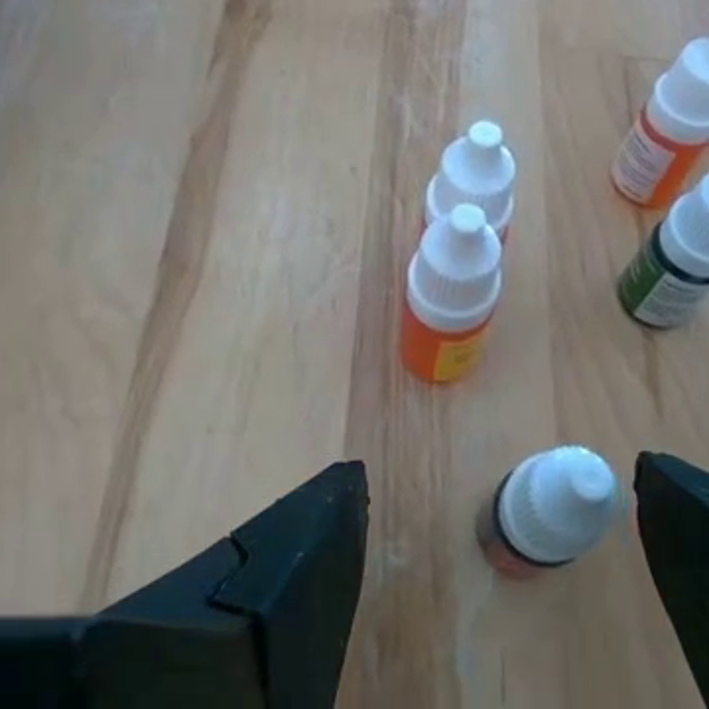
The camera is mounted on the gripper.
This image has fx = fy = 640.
In a Cartesian frame with y pointing up over the image, would subtracting the y of the orange bottle at <450, 296> from the y of the white-capped bottle at <546, 507> give a negative or positive number?
negative

Does moving the white-capped bottle at <546, 507> to the image centre require increasing its x-coordinate?
no

If the white-capped bottle at <546, 507> were dragged vertically to the bottom of the photo, would the bottom-left quarter contain it?
no

